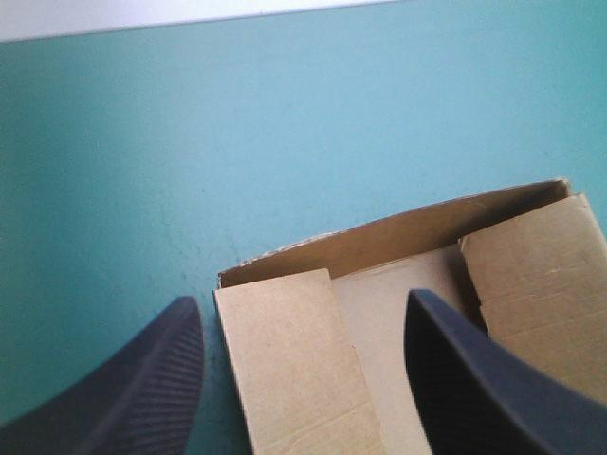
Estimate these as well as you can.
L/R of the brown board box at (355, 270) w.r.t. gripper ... Right
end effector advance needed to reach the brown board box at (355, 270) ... 10.3 in
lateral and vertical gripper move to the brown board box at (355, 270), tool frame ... Right 1.9 in, down 5.0 in
